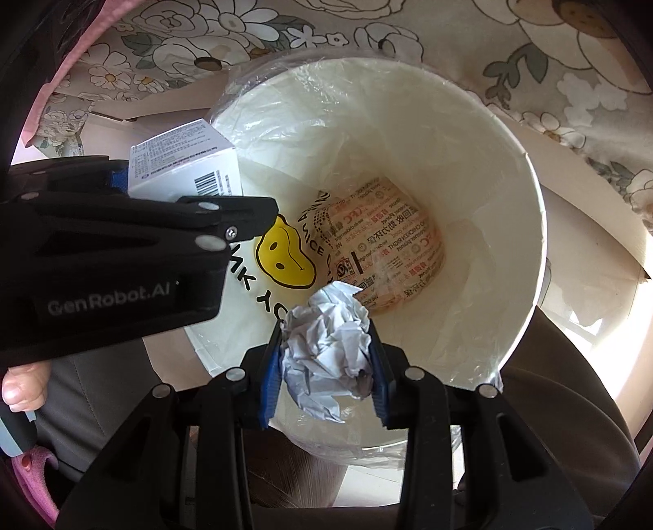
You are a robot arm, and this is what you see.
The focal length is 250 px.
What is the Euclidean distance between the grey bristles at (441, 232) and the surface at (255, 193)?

Grey bristles not found.

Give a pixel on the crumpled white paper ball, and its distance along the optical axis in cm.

(326, 347), 9.1 cm

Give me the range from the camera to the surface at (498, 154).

10.7 cm.

